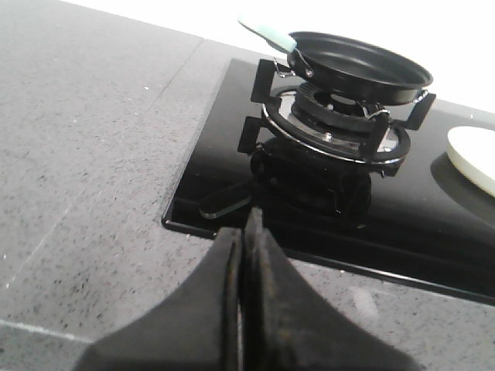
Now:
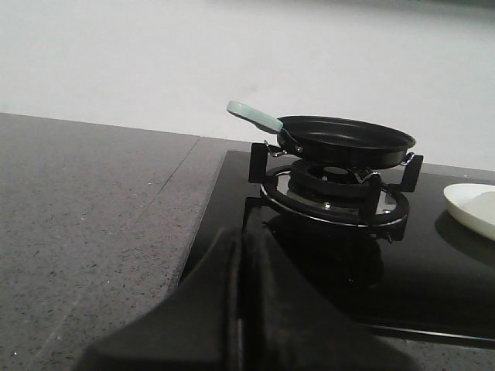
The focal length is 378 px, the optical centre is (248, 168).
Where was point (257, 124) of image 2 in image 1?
[269, 41]
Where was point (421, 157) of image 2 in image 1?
[434, 95]
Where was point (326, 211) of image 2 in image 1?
[326, 142]
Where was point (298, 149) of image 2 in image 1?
[308, 73]
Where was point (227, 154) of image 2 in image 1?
[231, 63]
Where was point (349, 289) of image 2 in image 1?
[337, 226]
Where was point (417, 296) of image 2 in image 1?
[401, 239]
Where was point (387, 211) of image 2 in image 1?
[388, 149]
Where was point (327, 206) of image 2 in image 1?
[328, 137]
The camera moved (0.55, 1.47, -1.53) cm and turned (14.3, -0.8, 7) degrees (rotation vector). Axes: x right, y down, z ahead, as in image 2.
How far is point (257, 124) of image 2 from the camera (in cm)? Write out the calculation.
Same point in image 1: (269, 41)
Lens distortion: small
With the camera's turn undone = (269, 41) rotated by (-14.3, 0.8, -7) degrees = (264, 138)
Disparity in y = 138 - 124 = 14 px
Pixels from centre = 138 - 168 = -30 px
Depth = (focal length * move down - pixels from centre * move ahead) / disparity = (378 * 1.47 - (-30) * (-1.53)) / 14 = (555.66 - 45.9) / 14 = 509.76 / 14 = 36.4 cm
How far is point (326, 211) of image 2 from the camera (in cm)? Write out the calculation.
Same point in image 1: (326, 142)
Lens distortion: small
With the camera's turn undone = (326, 142) rotated by (-14.3, 0.8, -7) degrees = (334, 227)
Disparity in y = 227 - 211 = 16 px
Pixels from centre = 227 - 168 = 59 px
Depth = (focal length * move down - pixels from centre * move ahead) / disparity = (378 * 1.47 - 59 * (-1.53)) / 16 = (555.66 - (-90.27)) / 16 = 645.93 / 16 = 40.4 cm
